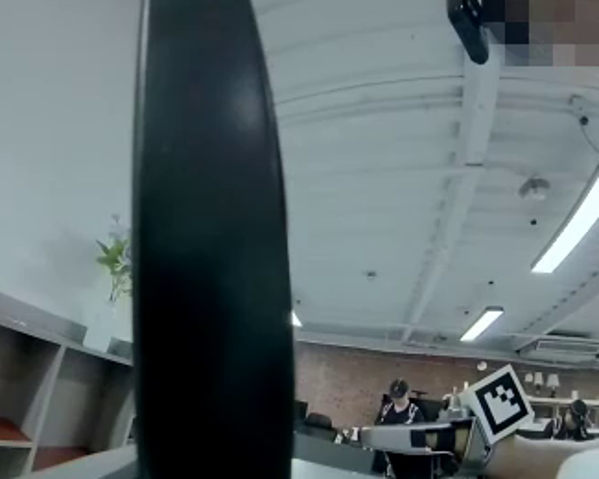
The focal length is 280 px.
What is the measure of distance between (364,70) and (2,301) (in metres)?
1.88

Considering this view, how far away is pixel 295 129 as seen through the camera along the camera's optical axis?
1947mm

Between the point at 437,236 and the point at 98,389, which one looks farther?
the point at 437,236

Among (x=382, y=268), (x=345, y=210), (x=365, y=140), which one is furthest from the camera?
(x=382, y=268)

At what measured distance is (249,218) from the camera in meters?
0.06

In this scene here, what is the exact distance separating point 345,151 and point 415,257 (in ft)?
4.97

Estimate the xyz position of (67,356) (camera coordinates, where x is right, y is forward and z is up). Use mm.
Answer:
(-537, 460, -266)

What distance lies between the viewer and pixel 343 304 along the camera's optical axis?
171.08 inches

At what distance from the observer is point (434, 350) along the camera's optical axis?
472.0 centimetres

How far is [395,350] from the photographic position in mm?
4931

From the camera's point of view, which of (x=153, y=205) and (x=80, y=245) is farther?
(x=80, y=245)

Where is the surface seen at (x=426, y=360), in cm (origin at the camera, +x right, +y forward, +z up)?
(242.2, 494.7, -202.7)

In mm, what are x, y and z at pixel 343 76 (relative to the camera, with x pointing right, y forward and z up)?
(292, 1619, 917)

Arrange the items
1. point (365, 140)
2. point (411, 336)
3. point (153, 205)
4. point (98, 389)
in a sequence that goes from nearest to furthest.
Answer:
point (153, 205) < point (98, 389) < point (365, 140) < point (411, 336)

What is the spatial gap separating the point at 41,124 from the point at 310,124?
164.3 centimetres

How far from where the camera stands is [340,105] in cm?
178.3

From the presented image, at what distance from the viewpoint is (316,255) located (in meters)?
3.30

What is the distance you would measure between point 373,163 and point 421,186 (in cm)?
43.8

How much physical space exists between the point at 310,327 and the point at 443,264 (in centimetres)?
307.3

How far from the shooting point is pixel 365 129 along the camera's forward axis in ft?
6.26

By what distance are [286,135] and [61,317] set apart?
1827 mm

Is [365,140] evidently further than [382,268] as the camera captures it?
No

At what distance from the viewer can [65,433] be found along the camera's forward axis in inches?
15.88
